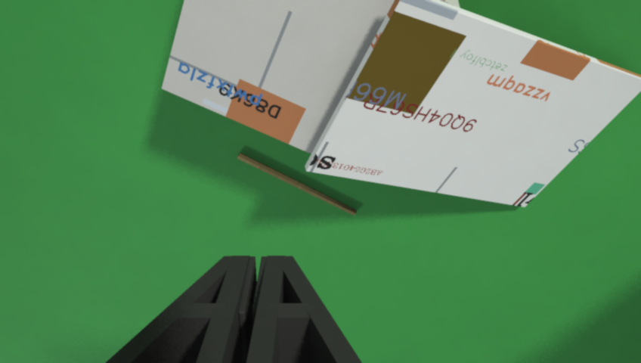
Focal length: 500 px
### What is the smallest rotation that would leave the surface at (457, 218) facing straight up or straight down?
0°

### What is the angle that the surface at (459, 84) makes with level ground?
21°

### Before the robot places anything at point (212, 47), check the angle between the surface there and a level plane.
0°

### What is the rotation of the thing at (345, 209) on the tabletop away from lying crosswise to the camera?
28°

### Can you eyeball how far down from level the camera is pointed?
51°

